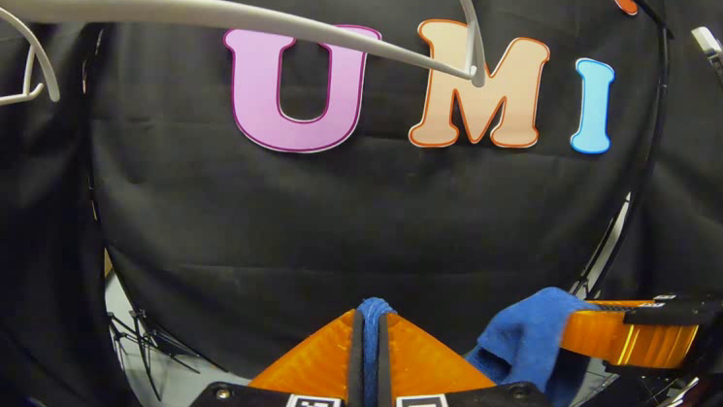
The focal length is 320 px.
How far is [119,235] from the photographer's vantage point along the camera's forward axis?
582 millimetres

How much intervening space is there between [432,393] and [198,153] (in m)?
0.625

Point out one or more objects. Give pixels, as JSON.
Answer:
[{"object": "bare white hanger", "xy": [237, 9]}, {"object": "blue garment", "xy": [528, 329]}]

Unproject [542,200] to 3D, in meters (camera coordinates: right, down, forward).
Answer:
(0.434, 0.002, 0.655)

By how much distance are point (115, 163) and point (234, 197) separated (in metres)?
0.314

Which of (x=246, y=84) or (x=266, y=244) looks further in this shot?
(x=266, y=244)

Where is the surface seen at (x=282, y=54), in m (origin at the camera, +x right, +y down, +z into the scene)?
(-0.157, -0.322, 0.524)

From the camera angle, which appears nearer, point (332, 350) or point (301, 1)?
point (332, 350)

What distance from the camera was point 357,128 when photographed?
0.583 metres

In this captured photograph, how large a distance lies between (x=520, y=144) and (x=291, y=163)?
0.502m

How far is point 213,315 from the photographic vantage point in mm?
689

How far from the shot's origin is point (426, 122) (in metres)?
0.584

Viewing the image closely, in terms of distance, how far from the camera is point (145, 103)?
509mm

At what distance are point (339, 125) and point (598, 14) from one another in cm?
82.7

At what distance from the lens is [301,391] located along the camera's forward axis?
78 mm

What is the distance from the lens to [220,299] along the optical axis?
67.3 centimetres

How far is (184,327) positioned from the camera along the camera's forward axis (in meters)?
0.698
